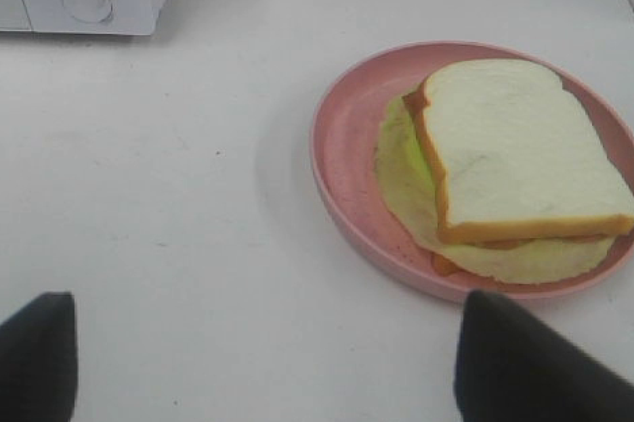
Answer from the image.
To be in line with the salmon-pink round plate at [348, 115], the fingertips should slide 6.3 cm right.
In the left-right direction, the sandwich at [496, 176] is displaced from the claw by 13.5 cm right.
